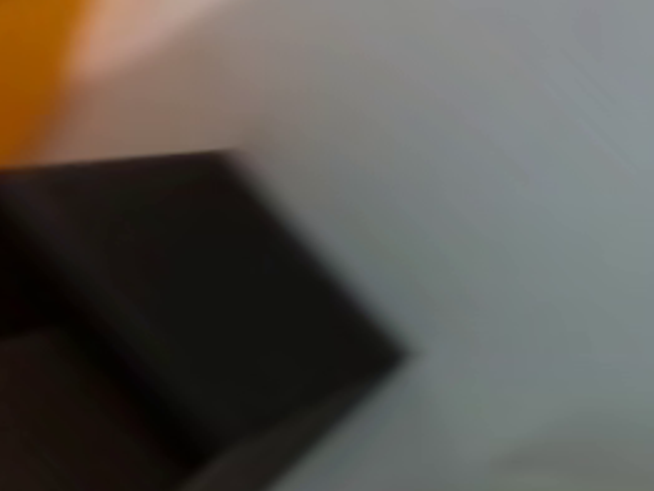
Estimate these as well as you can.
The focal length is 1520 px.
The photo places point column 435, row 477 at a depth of 0.364 m.
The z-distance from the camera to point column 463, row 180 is 0.353 m.
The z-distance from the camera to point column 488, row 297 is 0.355 m.
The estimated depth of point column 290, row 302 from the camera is 0.338 m.
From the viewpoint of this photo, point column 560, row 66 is 0.342 m away.
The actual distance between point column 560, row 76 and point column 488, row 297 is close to 0.054 m.
